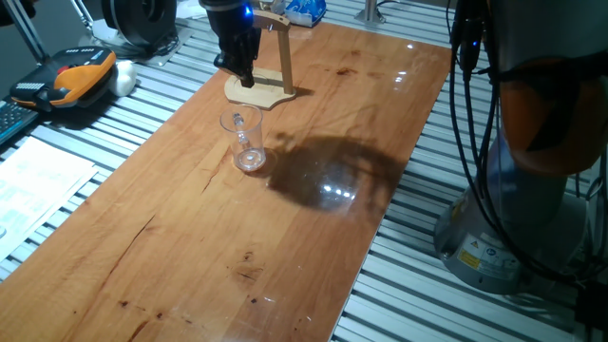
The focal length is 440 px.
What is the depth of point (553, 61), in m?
0.459
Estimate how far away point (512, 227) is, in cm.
66.1
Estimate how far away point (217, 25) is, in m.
0.718
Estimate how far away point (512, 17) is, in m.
0.470
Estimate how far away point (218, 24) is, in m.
0.714
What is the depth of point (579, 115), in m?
0.465
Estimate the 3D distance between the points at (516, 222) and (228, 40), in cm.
54.1
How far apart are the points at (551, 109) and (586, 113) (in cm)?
3.4
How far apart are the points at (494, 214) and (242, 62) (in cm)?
49.1
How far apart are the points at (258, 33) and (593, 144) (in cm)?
56.5
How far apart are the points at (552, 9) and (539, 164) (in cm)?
17.1
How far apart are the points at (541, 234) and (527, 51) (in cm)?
31.5
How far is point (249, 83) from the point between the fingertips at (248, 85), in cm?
1.8
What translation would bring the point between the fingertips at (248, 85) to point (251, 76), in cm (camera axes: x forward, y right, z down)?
-1.5, 0.7, -1.3
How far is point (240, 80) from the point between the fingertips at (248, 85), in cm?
2.7
